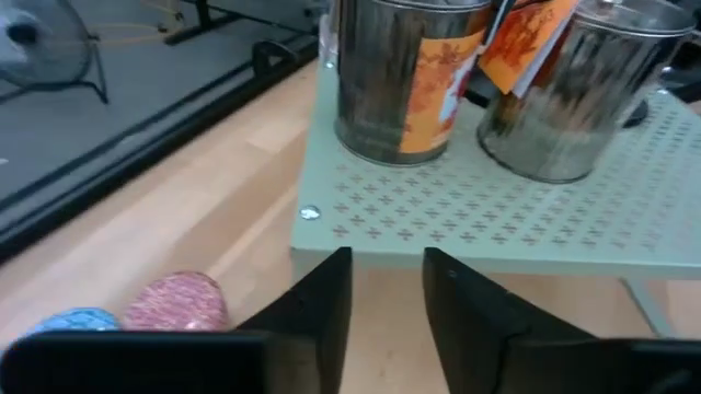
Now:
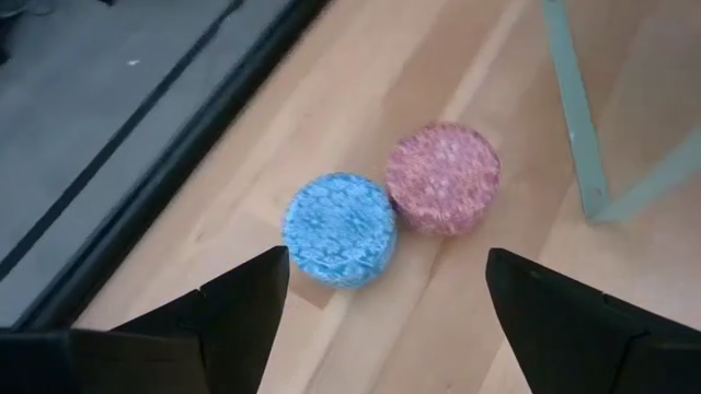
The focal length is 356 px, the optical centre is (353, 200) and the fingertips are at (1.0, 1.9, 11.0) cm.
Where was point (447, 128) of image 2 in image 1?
[192, 277]
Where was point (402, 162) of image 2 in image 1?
[144, 301]
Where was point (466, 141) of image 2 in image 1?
[202, 288]
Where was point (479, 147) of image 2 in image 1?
[211, 294]
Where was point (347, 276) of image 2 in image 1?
out of view
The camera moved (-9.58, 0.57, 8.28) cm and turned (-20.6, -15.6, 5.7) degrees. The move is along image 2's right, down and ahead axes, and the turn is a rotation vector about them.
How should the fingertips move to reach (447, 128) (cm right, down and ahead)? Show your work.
Match in image 1: (192, 277)
Lens distortion: small
With the camera's turn undone = (192, 277) rotated by (20.6, 15.6, -5.7) degrees = (302, 156)
Disparity in x = 302 - 447 = -145 px
Pixels from centre = 302 - 353 = -51 px
Depth = (focal length * move right - pixels from centre * move ahead) / disparity = (356 * (-9.58) - (-51) * 8.28) / (-145) = (-3410.48 - (-422.28)) / (-145) = -2988.2 / (-145) = 20.6 cm
Right of the camera = (x - centre x) * depth / focal length = (447 - 353) * 20.6 / 356 = 5.4 cm
Down from the camera = (y - centre y) * depth / focal length = (128 - 200) * 20.6 / 356 = -4.2 cm
From the fingertips = (right, down, depth) - fingertips = (5.4, -4.2, 20.6) - (1.0, 1.9, 11.0) = (4.4, -6.1, 9.6) cm
Between the fingers? no
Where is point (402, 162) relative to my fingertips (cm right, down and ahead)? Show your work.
Match in image 1: (144, 301)
Lens distortion: small
With the camera's turn undone = (144, 301) rotated by (20.6, 15.6, -5.7) degrees = (268, 179)
Disparity in x = 268 - 402 = -134 px
Pixels from centre = 268 - 353 = -85 px
Depth = (focal length * move right - pixels from centre * move ahead) / disparity = (356 * (-9.58) - (-85) * 8.28) / (-134) = (-3410.48 - (-703.8)) / (-134) = -2706.68 / (-134) = 20.2 cm
Right of the camera = (x - centre x) * depth / focal length = (402 - 353) * 20.2 / 356 = 2.8 cm
Down from the camera = (y - centre y) * depth / focal length = (162 - 200) * 20.2 / 356 = -2.2 cm
From the fingertips = (right, down, depth) - fingertips = (2.8, -2.2, 20.2) - (1.0, 1.9, 11.0) = (1.8, -4.1, 9.2) cm
Between the fingers? no
